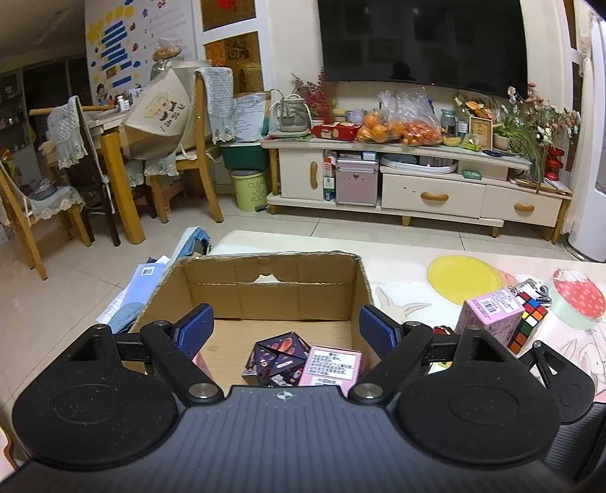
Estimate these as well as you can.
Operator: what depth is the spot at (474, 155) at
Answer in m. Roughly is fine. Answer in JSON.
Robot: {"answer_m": 1.07}
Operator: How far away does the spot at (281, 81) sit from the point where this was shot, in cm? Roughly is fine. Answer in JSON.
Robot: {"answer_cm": 146}
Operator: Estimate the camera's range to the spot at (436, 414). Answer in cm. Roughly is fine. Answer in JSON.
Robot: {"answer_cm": 5}
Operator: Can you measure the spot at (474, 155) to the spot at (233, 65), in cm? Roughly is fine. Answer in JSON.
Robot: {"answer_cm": 143}
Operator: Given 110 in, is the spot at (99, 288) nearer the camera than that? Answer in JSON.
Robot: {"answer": true}
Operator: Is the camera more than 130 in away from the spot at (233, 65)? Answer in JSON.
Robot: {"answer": false}
